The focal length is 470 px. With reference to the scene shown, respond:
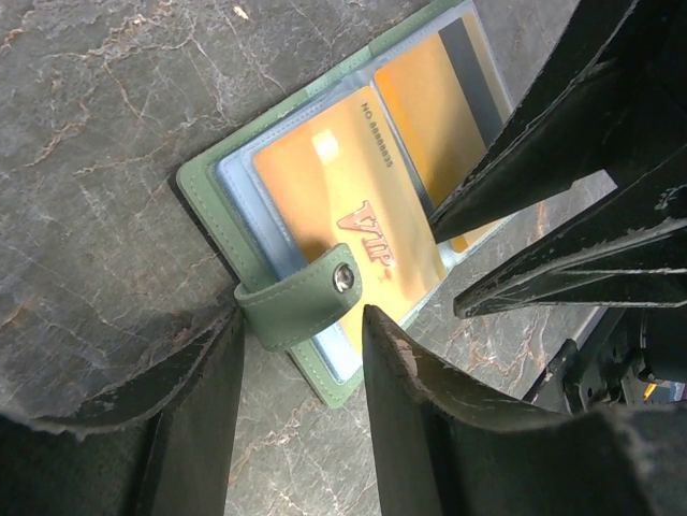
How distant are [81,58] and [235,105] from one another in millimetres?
47

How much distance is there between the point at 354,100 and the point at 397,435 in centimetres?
11.6

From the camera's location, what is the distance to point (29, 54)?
4.52 inches

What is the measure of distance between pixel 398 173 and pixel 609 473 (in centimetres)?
15.1

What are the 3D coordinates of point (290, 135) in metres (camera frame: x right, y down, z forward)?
(-0.018, -0.040, 0.152)

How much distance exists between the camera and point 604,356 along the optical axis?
30.4 cm

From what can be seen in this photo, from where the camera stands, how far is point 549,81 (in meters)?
0.16

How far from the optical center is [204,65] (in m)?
0.15

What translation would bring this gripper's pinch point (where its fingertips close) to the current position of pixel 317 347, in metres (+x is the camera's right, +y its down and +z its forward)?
(0.004, 0.013, 0.020)

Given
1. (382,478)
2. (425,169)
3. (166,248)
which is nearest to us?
(382,478)

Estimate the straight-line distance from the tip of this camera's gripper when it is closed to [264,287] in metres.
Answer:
0.02

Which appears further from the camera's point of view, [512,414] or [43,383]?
[43,383]

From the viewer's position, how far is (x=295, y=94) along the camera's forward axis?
0.523 feet

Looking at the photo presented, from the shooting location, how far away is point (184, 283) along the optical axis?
0.462 ft

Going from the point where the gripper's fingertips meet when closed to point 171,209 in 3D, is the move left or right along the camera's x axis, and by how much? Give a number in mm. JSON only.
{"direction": "left", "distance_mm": 39}

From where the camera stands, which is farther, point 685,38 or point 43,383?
point 685,38

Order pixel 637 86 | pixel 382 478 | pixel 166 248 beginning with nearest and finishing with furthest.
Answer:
pixel 382 478, pixel 166 248, pixel 637 86

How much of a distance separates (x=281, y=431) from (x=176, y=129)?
4.26 inches

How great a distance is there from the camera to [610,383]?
309 mm

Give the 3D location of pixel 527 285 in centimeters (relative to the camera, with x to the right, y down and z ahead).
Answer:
(6.3, 1.0, 16.6)

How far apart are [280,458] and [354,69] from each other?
146 millimetres

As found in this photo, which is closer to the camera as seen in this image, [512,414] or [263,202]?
[512,414]

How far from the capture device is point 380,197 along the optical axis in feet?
0.57

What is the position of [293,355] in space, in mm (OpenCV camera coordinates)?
(-18, 34, 163)

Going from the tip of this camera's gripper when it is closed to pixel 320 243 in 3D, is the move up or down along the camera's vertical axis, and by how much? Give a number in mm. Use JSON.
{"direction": "up", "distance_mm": 24}

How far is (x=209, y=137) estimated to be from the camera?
0.15 metres
